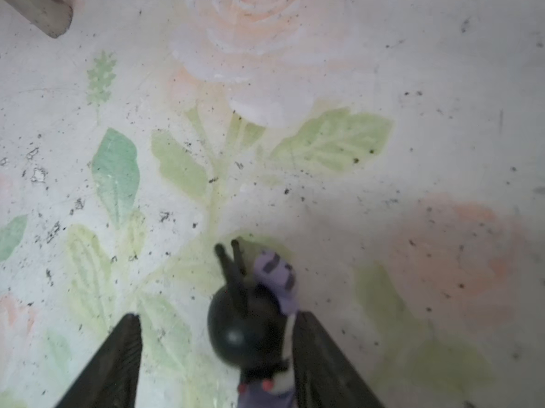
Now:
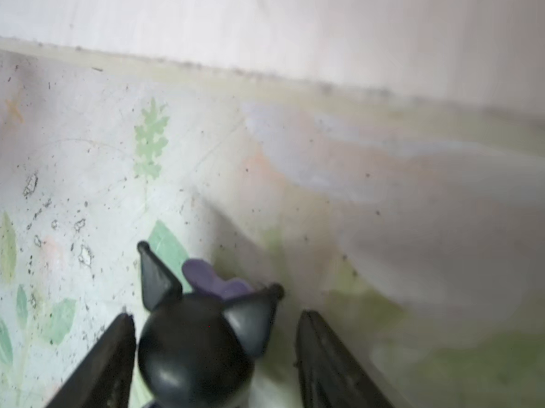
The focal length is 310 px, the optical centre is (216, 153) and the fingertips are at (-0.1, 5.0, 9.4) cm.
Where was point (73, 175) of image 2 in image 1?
[26, 117]
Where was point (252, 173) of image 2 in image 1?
[177, 81]
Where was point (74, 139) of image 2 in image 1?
[27, 91]
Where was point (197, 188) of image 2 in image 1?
[139, 99]
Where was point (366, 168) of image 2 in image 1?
[242, 63]
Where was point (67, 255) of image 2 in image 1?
[18, 181]
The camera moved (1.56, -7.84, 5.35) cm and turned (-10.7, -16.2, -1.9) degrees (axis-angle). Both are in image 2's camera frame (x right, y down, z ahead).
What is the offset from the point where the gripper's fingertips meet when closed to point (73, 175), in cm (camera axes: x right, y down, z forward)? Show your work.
Match in image 1: (26, 117)
Lens distortion: small
Corrected for the turn = (26, 117) rotated by (10.7, 16.2, 1.9) degrees = (129, 60)
Shift in y = 60 - 175 = -115 px
Pixels from centre = 60 - 153 = -93 px
Depth = (focal length · move down - pixels from centre · move ahead) / shift = (310 · (-7.84) - (-93) · 5.35) / (-115) = (-2430.4 - (-497.55)) / (-115) = -1932.85 / (-115) = 16.8 cm
Right of the camera = (x - centre x) · depth / focal length = (73 - 216) · 16.8 / 310 = -7.7 cm
Down from the camera = (y - centre y) · depth / focal length = (175 - 153) · 16.8 / 310 = 1.2 cm
Offset = (right, down, depth) - fingertips = (-7.7, 1.2, 16.8) - (-0.1, 5.0, 9.4) = (-7.6, -3.8, 7.4) cm
Between the fingers? no
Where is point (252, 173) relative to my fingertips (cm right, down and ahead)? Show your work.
Match in image 1: (177, 81)
Lens distortion: small
Corrected for the turn = (177, 81) rotated by (10.7, 16.2, 1.9) degrees = (269, 16)
Shift in y = 16 - 173 = -157 px
Pixels from centre = 16 - 153 = -137 px
Depth = (focal length · move down - pixels from centre · move ahead) / shift = (310 · (-7.84) - (-137) · 5.35) / (-157) = (-2430.4 - (-732.95)) / (-157) = -1697.45 / (-157) = 10.8 cm
Right of the camera = (x - centre x) · depth / focal length = (252 - 216) · 10.8 / 310 = 1.3 cm
Down from the camera = (y - centre y) · depth / focal length = (173 - 153) · 10.8 / 310 = 0.7 cm
Offset = (right, down, depth) - fingertips = (1.3, 0.7, 10.8) - (-0.1, 5.0, 9.4) = (1.4, -4.3, 1.4) cm
Between the fingers? no
